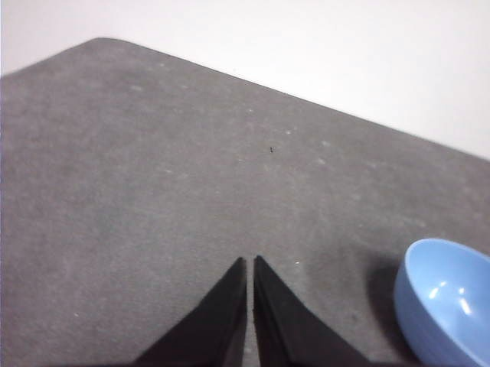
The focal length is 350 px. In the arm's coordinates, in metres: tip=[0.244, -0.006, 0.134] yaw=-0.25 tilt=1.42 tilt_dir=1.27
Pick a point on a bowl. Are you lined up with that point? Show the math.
Bowl: pixel (449, 302)
Where the gripper would land, going straight down: below the picture
Offset right in the picture ≈ 0.212 m
Offset up in the picture ≈ 0.122 m
Picture right, in the arm's axes = (cos(yaw), sin(yaw)) = (cos(-0.25), sin(-0.25)) = (0.969, -0.247)
Picture up, in the arm's axes = (-sin(yaw), cos(yaw)) = (0.247, 0.969)
Move = offset right * picture right + offset up * picture up = 0.212 * (0.969, -0.247) + 0.122 * (0.247, 0.969) = (0.236, 0.066) m
New position = tip + move = (0.244, -0.006) + (0.236, 0.066) = (0.480, 0.060) m
Distance to move = sqrt(0.236^2 + 0.066^2) = 0.245 m
Lined up (within 0.02 m)? 0.245 >= 0.02, so no
